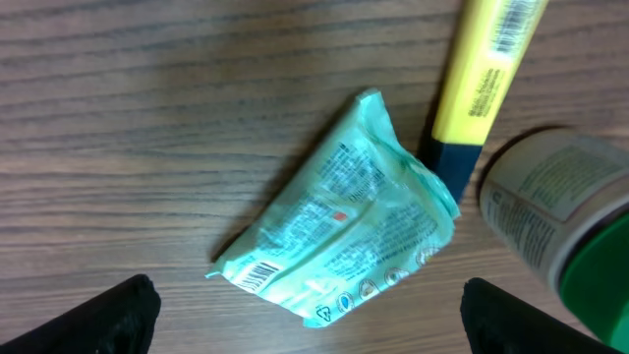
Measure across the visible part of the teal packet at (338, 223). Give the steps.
Physical size ≈ 7.0 cm
Endpoints: (290, 182), (401, 278)
Size in pixels = √((401 − 290)² + (278 − 182)²) = 147 px
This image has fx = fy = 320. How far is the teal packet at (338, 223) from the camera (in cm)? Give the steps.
Depth = focal length × physical size / size in pixels = 320 × 7.0 / 147 = 15.2 cm
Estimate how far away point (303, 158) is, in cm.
15.7
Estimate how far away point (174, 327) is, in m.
0.207
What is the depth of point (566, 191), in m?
0.126
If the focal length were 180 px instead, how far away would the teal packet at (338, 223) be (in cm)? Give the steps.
Depth = focal length × physical size / size in pixels = 180 × 7.0 / 147 = 8.6 cm
